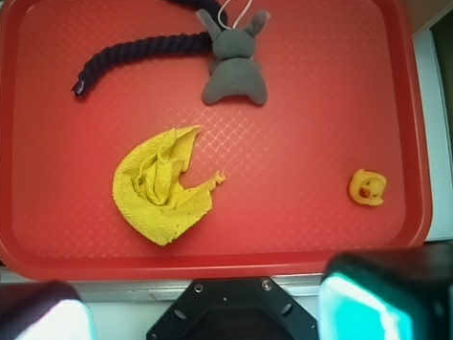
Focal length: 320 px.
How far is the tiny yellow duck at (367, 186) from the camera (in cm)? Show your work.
Real size: about 3.3 cm
Edge pixels: (363, 205), (371, 170)
Apparent size = sqrt((371 - 363)^2 + (205 - 170)^2) = 36 px
Depth = focal length * real size / apparent size = 320 * 3.3 / 36 = 29.3 cm
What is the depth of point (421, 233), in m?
0.286
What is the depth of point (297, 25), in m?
0.315
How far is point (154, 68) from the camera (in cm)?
30.6
